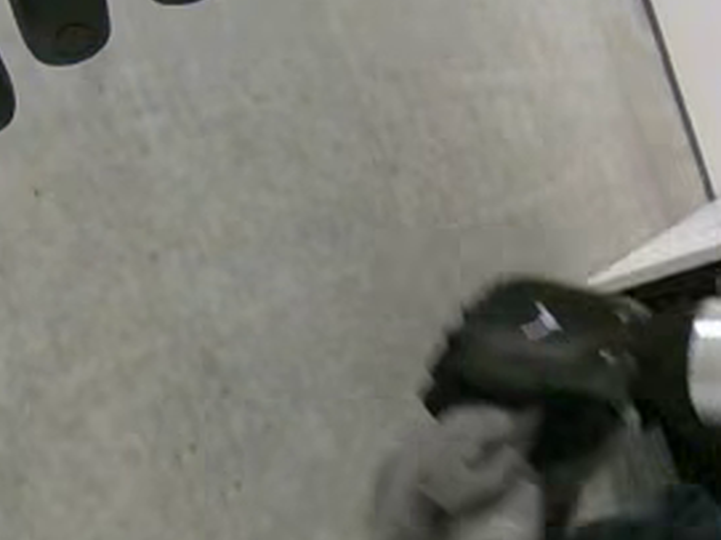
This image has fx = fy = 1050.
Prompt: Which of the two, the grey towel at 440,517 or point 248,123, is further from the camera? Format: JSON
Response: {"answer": "point 248,123"}

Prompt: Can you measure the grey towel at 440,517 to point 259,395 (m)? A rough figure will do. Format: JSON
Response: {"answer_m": 0.50}

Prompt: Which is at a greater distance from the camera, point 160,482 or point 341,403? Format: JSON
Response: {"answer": "point 341,403"}

